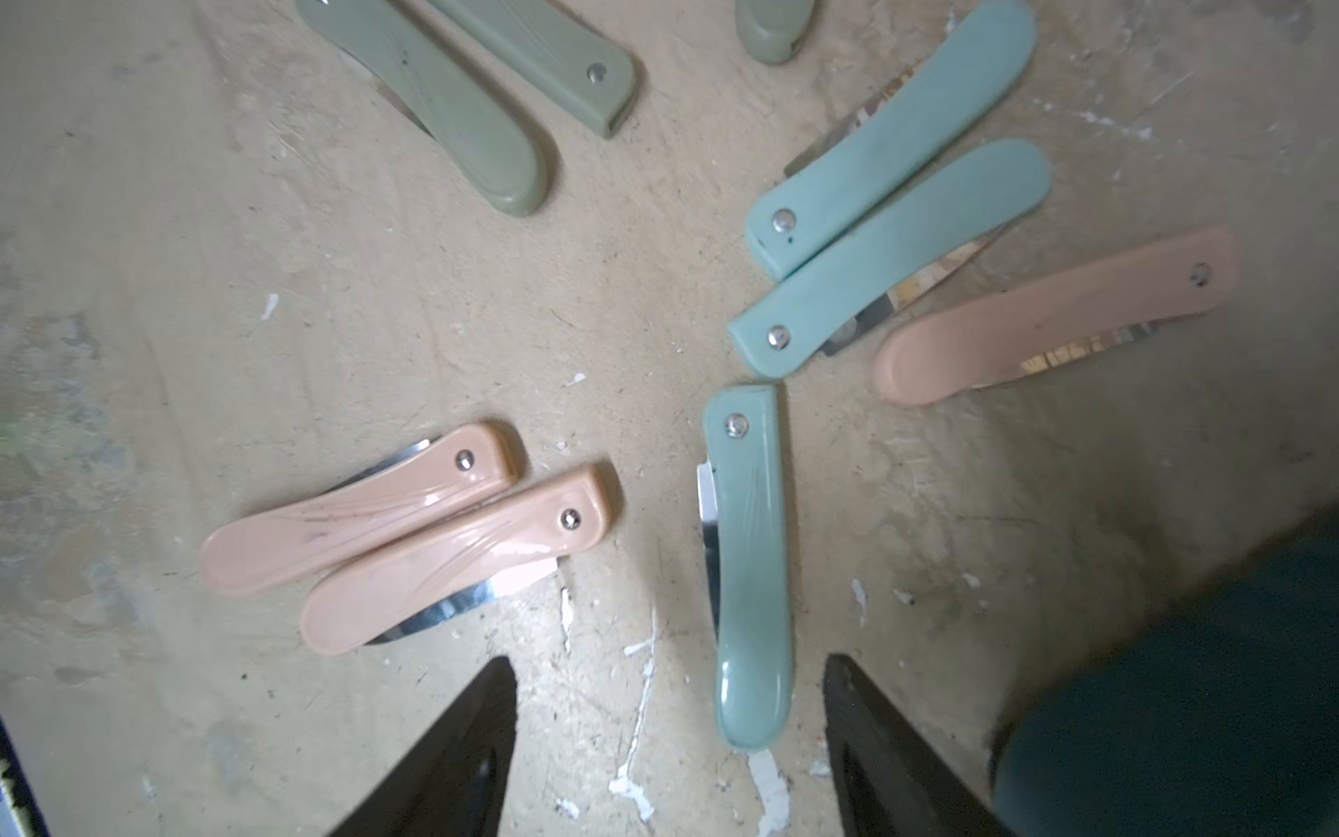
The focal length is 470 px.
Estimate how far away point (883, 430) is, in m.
0.14
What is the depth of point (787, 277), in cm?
13.8
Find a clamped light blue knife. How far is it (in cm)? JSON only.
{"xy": [741, 495], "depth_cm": 13.9}
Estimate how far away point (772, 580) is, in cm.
13.8
